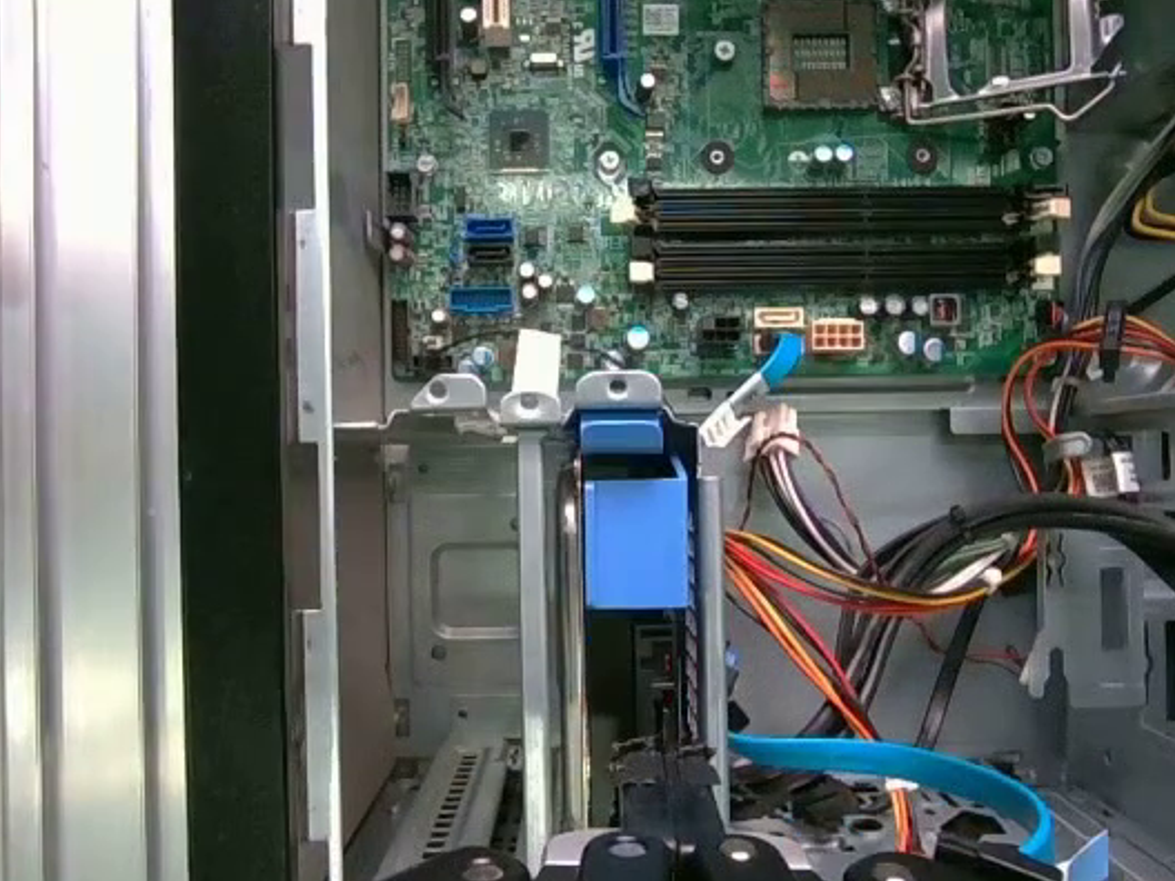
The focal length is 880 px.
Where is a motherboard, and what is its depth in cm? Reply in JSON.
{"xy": [659, 161], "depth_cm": 31.5}
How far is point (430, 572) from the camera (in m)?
0.33
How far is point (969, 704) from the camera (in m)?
0.33
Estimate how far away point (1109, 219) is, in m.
0.31
